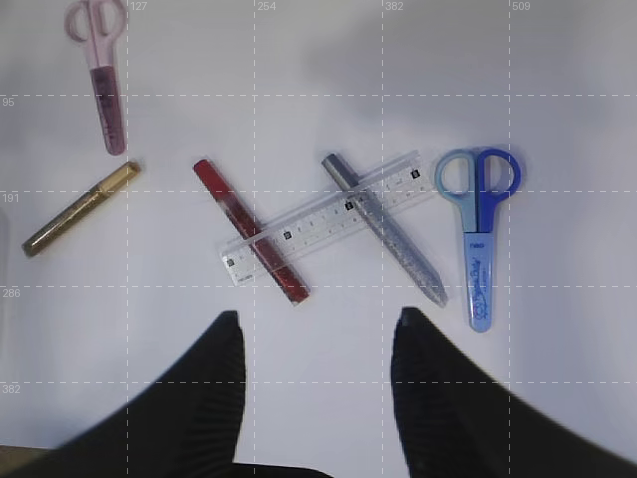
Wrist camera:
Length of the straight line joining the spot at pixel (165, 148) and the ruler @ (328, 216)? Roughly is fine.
Somewhere around 15 centimetres.

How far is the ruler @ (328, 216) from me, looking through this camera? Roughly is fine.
The camera is 34 centimetres from the ruler @ (328, 216).

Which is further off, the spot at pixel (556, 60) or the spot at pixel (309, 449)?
I think the spot at pixel (309, 449).

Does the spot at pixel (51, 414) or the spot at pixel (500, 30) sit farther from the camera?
The spot at pixel (51, 414) is farther.

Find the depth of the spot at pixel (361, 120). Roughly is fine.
The camera is 35 centimetres from the spot at pixel (361, 120).

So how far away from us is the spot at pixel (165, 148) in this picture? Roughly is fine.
Depth: 39 centimetres.

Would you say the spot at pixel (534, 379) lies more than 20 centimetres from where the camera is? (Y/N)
Y

